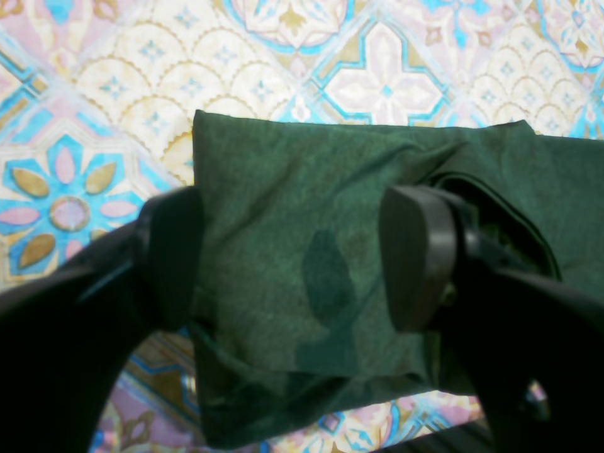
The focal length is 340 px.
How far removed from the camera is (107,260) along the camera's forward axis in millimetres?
75

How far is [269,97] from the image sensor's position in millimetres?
203

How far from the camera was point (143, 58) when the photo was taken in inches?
7.25

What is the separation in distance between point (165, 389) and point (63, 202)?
0.107 meters

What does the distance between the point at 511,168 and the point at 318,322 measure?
0.172 meters

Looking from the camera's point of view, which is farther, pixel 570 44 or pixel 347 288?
pixel 570 44

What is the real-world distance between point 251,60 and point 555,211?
23.7 cm

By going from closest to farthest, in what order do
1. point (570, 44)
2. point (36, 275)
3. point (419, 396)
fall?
point (36, 275) < point (419, 396) < point (570, 44)

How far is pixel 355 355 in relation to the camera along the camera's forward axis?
0.191 m

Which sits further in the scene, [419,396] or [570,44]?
[570,44]

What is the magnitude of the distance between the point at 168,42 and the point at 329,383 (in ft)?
0.680

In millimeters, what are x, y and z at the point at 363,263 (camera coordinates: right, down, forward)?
(37, 22, 202)

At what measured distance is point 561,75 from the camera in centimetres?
27.5

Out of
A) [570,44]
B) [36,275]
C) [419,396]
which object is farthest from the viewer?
[570,44]

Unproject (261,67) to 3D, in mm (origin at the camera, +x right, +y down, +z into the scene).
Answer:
(-24, -94, 203)

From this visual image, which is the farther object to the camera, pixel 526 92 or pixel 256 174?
pixel 526 92

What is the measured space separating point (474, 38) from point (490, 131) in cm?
7.3

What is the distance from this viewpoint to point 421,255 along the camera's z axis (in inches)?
3.18

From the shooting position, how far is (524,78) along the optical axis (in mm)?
263

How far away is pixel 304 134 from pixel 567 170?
20.9 cm

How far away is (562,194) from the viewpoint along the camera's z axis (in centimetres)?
25.3

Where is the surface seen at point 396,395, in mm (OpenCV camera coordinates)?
(57, 101, 203)

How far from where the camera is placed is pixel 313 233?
7.70 inches
